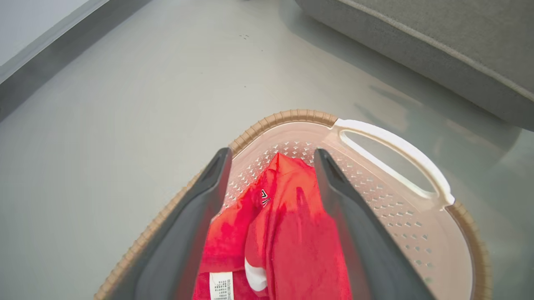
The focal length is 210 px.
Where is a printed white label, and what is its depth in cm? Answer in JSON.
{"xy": [221, 285], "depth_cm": 22.9}
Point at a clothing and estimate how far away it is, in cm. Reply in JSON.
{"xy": [287, 233], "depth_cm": 21.5}
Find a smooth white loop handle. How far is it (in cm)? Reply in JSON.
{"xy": [396, 145], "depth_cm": 16.7}
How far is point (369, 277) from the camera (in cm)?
5.4
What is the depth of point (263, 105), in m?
0.380
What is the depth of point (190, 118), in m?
0.374
